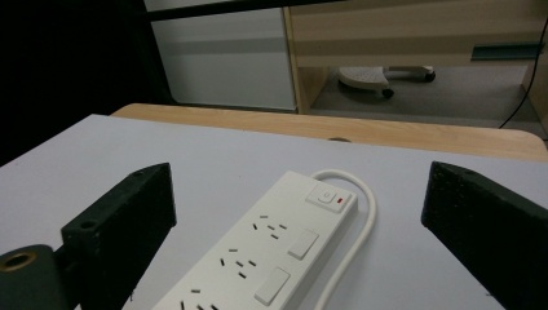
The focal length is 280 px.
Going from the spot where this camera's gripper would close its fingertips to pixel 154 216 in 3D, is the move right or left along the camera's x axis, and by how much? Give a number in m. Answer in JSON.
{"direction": "left", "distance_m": 0.043}

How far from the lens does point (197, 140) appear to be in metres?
0.456

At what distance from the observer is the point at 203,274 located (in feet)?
0.761

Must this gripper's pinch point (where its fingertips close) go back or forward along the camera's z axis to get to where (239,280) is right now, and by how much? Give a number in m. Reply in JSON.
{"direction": "forward", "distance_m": 0.109}

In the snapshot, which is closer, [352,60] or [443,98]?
[352,60]

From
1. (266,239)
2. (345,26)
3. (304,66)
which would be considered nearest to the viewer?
(266,239)

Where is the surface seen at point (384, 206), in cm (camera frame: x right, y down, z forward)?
(11.5, 5.2, 28.8)

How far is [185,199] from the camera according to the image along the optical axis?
346 mm

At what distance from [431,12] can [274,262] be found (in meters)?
1.280

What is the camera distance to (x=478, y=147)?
363mm

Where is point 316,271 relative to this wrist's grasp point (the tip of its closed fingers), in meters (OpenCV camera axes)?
(0.027, 0.088, 0.120)

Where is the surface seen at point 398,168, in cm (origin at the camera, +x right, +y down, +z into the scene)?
(14.8, 1.5, 32.9)

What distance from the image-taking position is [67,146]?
516mm

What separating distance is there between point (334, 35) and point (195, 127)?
104.1 centimetres

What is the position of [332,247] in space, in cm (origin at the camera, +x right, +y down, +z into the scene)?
(5.4, 8.2, 25.0)

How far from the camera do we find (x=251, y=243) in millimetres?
248

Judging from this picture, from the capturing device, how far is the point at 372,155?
0.355m

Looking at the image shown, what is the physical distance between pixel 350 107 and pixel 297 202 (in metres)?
1.528

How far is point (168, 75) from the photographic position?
69.43 inches

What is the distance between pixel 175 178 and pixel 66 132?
34.9cm

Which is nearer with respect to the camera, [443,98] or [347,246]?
[347,246]

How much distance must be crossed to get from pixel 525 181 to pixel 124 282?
36.3 cm

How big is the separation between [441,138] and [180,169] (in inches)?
14.55

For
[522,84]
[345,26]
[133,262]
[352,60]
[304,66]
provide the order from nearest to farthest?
[133,262] → [345,26] → [352,60] → [304,66] → [522,84]

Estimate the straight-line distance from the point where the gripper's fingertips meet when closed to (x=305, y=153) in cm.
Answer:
27.1

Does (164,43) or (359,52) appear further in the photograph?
(164,43)

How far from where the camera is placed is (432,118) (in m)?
1.478
